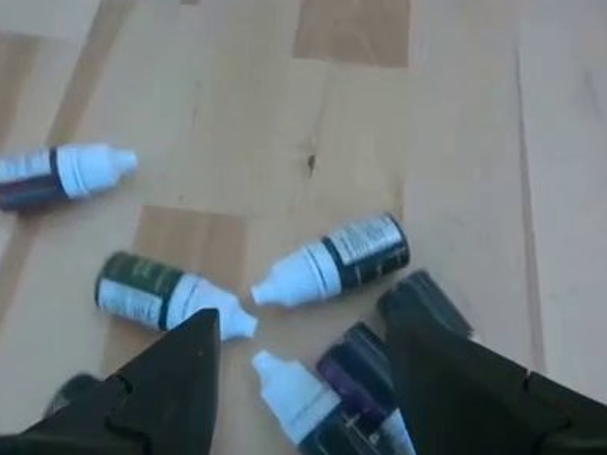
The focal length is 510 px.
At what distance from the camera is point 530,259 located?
174mm

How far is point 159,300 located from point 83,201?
5.7cm

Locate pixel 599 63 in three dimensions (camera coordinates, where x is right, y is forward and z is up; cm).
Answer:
(11.7, 21.5, 6.5)

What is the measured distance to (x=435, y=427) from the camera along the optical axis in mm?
85

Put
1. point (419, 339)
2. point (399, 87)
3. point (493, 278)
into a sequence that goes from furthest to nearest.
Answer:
point (399, 87) > point (493, 278) > point (419, 339)

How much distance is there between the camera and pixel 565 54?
0.709 ft

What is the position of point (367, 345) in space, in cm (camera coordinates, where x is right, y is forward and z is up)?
(1.7, 14.1, -3.2)

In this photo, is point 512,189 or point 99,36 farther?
point 99,36

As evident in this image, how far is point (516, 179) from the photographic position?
188mm

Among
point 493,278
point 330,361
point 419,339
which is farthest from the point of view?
point 493,278

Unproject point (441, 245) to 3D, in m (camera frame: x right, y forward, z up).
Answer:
(0.045, 0.174, -0.006)

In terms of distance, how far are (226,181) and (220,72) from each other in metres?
0.05

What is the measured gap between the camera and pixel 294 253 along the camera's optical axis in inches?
6.09

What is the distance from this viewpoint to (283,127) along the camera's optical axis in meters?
0.19

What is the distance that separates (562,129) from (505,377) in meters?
0.15

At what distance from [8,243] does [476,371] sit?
0.15m

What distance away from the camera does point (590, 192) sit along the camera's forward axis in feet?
0.61

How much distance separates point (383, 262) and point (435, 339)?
6.5cm

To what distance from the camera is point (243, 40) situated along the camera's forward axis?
21.2 centimetres

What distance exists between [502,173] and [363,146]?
0.05m

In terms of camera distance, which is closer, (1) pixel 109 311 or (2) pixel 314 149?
(1) pixel 109 311

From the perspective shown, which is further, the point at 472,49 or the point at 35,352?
the point at 472,49

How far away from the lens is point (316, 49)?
21.1cm
